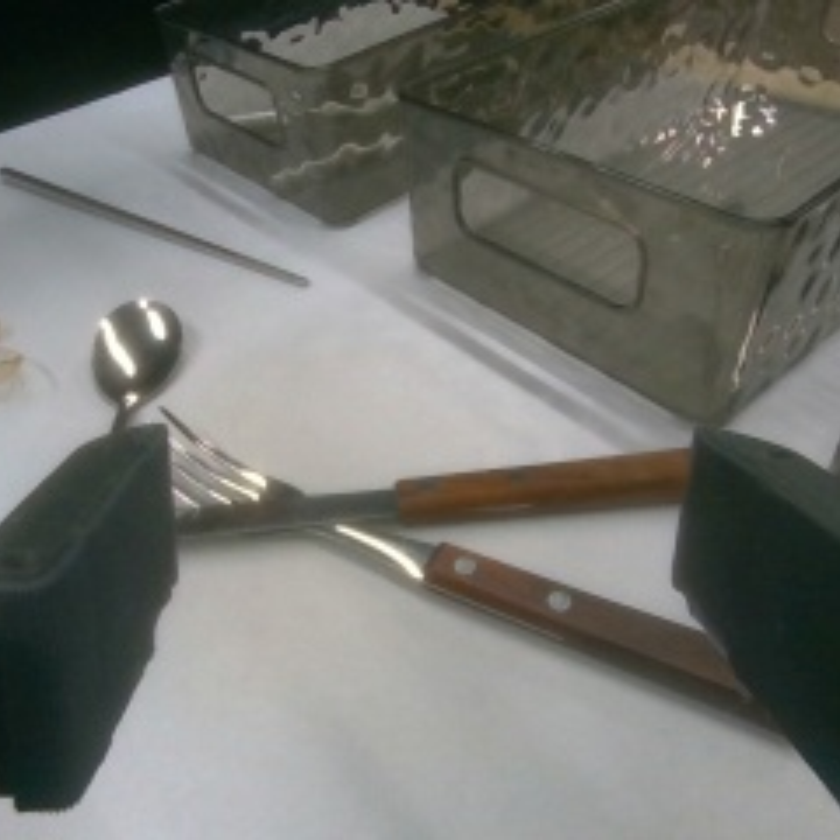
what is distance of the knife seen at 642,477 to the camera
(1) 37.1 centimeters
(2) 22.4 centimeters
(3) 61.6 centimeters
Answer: 2
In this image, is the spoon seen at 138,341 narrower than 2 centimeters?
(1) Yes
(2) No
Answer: 2
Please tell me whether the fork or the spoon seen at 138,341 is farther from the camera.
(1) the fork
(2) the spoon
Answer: 2
